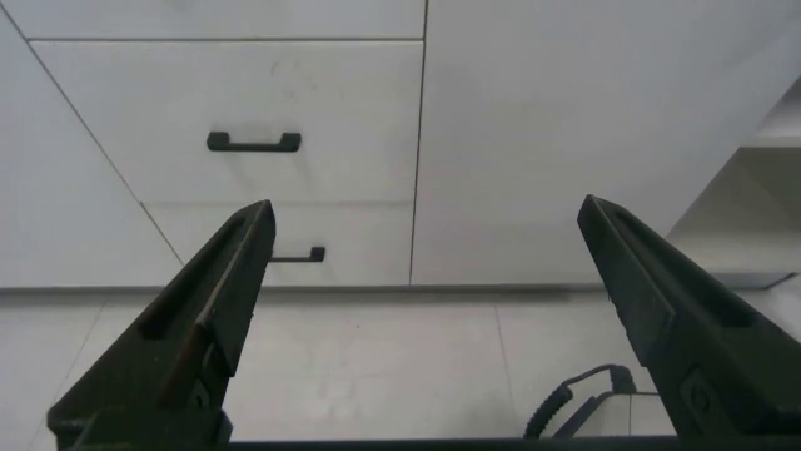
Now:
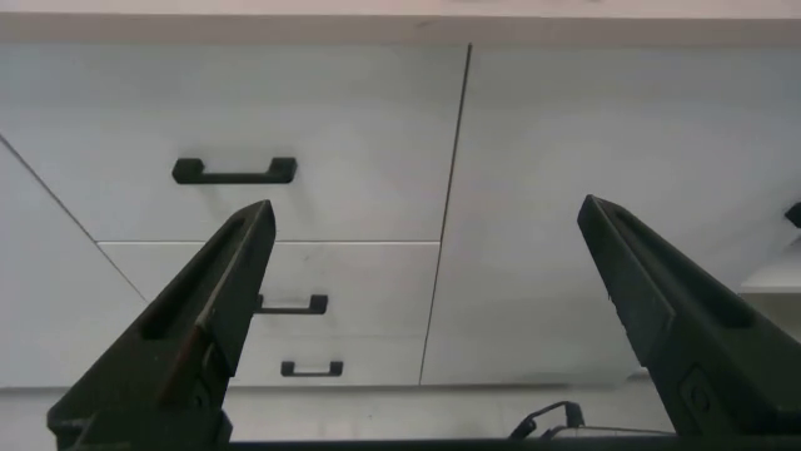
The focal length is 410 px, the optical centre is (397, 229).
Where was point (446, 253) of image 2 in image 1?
[431, 57]
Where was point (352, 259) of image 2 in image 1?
[324, 68]
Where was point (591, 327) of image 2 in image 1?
[596, 192]
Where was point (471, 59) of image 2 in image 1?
out of view
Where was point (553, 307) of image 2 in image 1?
[555, 157]
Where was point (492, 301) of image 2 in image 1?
[486, 144]
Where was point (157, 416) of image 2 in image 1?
on the gripper
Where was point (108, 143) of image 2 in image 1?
out of view
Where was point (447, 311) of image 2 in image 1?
[436, 161]
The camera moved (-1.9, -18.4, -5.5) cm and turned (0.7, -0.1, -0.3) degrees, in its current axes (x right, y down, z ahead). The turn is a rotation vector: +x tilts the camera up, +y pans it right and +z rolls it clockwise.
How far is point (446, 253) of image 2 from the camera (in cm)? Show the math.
In image 1: (431, 57)
Lens distortion: small
With the camera's turn undone = (431, 57) rotated by (-0.7, 0.1, 0.3) degrees = (432, 63)
Shift in y = 63 - 253 = -190 px
Pixels from centre = 63 - 229 = -166 px
Depth = (focal length * move down - pixels from centre * move ahead) / shift = (410 * (-18.4) - (-166) * (-5.5)) / (-190) = (-7544 - 913) / (-190) = -8457 / (-190) = 44.5 cm
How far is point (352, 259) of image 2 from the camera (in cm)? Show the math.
In image 1: (324, 68)
Lens distortion: small
With the camera's turn undone = (324, 68) rotated by (-0.7, 0.1, 0.3) degrees = (326, 73)
Shift in y = 73 - 259 = -186 px
Pixels from centre = 73 - 229 = -156 px
Depth = (focal length * move down - pixels from centre * move ahead) / shift = (410 * (-18.4) - (-156) * (-5.5)) / (-186) = (-7544 - 858) / (-186) = -8402 / (-186) = 45.2 cm
